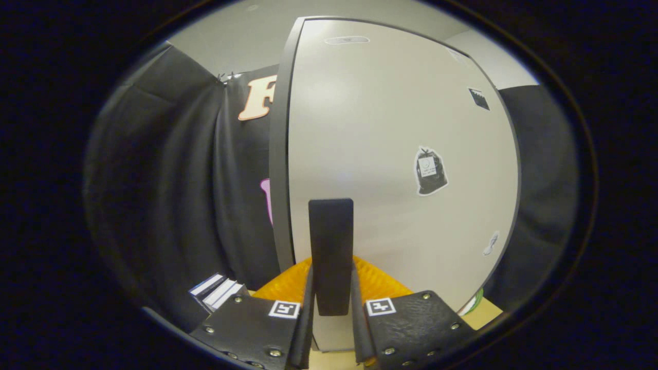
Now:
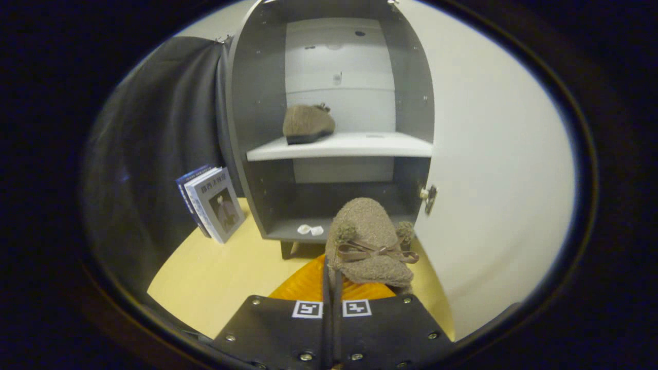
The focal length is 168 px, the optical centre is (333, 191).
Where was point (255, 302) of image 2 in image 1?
on the gripper
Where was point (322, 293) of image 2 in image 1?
on the gripper
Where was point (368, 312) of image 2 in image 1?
on the gripper
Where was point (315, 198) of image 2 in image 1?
hidden
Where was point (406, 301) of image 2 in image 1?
on the gripper
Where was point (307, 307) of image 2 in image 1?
on the gripper
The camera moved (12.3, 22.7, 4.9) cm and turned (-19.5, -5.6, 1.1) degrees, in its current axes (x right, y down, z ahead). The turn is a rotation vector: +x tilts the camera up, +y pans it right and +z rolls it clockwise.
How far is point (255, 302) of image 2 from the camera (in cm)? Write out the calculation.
Same point in image 1: it moves with the camera, so can't triangulate
Depth ~ 5.9 cm
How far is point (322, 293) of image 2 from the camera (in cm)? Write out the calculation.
Same point in image 1: it moves with the camera, so can't triangulate
Depth ~ 8.1 cm
